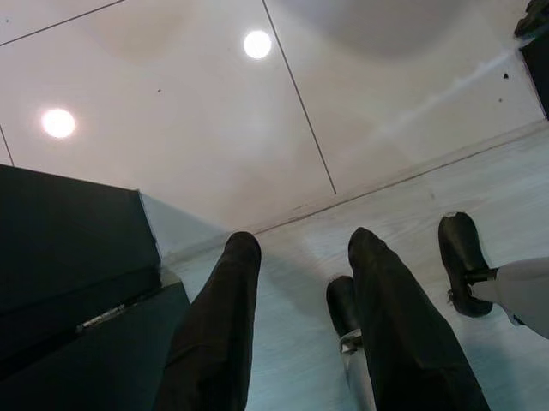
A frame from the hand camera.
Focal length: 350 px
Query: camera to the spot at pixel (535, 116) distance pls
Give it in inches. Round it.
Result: 25in.
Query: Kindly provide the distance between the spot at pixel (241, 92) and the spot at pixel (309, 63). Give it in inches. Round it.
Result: 6in.
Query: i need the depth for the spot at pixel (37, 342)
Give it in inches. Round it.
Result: 13in.
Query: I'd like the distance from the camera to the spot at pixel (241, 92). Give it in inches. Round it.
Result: 27in.
